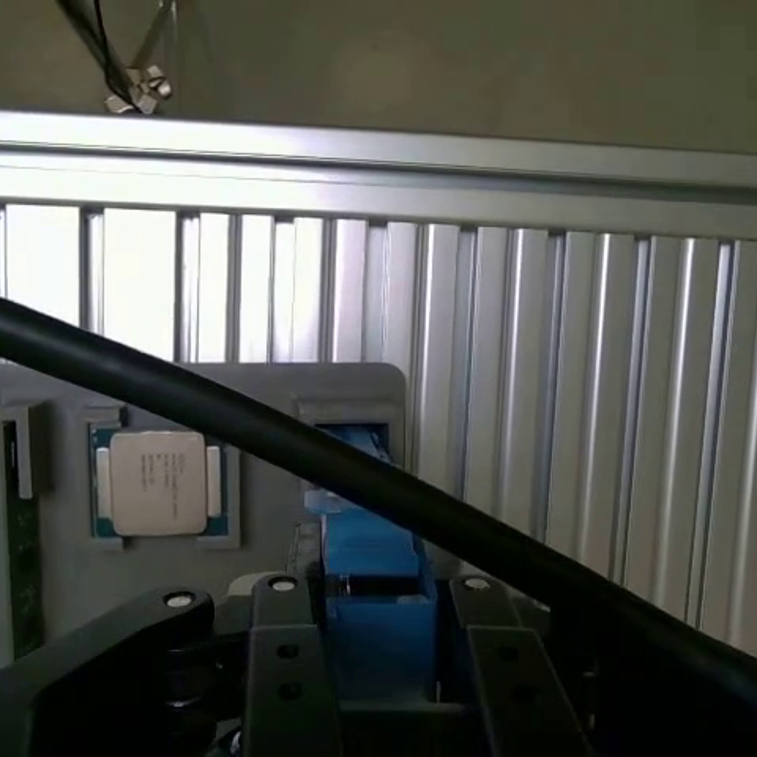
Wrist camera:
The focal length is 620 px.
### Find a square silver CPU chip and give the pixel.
(164, 483)

